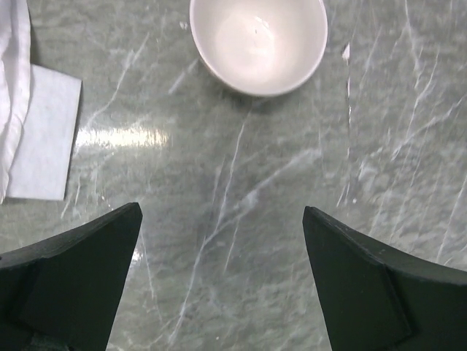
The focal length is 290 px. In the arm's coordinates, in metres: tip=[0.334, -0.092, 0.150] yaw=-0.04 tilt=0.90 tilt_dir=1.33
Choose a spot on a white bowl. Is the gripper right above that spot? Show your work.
White bowl: pixel (259, 40)
Spot straight below the gripper: (193, 194)
Error right in the image ≈ 0.062 m
Error up in the image ≈ 0.152 m
Image right, in the arm's axes = (cos(yaw), sin(yaw)) = (cos(-0.04), sin(-0.04)) = (0.999, -0.040)
Image up, in the arm's axes = (-sin(yaw), cos(yaw)) = (0.040, 0.999)
Move = error right · image right + error up · image up = 0.062 · (0.999, -0.040) + 0.152 · (0.040, 0.999) = (0.068, 0.149) m
Target = tip + move = (0.334, -0.092) + (0.068, 0.149) = (0.402, 0.057) m
Distance to move = √(0.068² + 0.149²) = 0.164 m
Lined up (within 0.02 m)? 0.164 ≥ 0.02, so no
